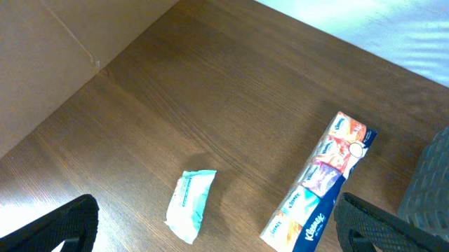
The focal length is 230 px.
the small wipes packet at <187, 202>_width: 2.3 inches
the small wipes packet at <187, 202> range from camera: 15.2 inches
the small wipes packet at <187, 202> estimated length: 4.4 inches
